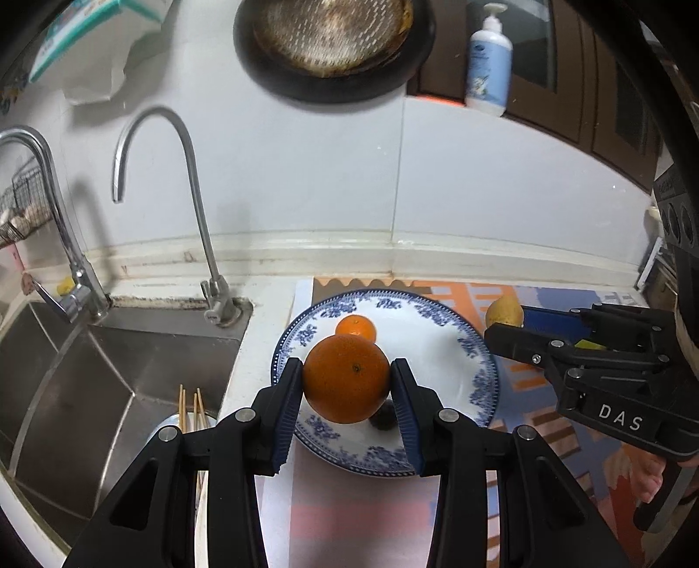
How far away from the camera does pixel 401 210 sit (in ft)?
1.106

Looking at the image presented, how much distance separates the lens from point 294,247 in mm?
354

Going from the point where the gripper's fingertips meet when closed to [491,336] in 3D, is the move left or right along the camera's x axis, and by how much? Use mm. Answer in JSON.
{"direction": "right", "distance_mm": 81}

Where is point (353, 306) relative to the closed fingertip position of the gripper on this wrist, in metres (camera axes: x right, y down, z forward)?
(0.009, -0.023, 0.177)

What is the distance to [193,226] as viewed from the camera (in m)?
0.340

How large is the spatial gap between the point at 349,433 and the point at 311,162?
293 mm

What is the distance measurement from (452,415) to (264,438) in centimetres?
5.8

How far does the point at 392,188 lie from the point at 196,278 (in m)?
0.312

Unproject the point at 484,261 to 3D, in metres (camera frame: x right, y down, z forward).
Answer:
(0.210, -0.053, 0.367)

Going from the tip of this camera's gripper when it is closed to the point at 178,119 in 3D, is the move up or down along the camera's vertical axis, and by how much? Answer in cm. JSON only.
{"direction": "up", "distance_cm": 18.3}

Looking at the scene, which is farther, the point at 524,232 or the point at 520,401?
the point at 524,232

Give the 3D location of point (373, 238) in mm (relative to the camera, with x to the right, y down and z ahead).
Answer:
(37, -80, 361)

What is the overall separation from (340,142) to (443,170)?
13.3 centimetres

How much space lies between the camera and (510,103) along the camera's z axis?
279 mm

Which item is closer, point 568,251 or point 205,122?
point 205,122

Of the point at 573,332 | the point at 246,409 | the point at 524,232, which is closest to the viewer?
the point at 246,409

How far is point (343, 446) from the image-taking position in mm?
178

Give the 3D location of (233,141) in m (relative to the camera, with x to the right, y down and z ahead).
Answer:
(-0.139, -0.192, 0.271)

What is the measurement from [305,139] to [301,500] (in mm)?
356

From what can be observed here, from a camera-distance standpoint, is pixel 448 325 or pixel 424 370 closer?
pixel 424 370

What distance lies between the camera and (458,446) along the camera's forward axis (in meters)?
0.061

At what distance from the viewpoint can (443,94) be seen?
0.933 ft

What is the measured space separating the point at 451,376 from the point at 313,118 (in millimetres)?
317

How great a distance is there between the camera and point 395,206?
13.16 inches

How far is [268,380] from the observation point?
0.237m

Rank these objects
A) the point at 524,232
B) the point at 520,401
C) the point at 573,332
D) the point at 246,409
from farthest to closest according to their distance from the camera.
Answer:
the point at 524,232
the point at 520,401
the point at 573,332
the point at 246,409

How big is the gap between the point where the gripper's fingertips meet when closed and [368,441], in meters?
0.094
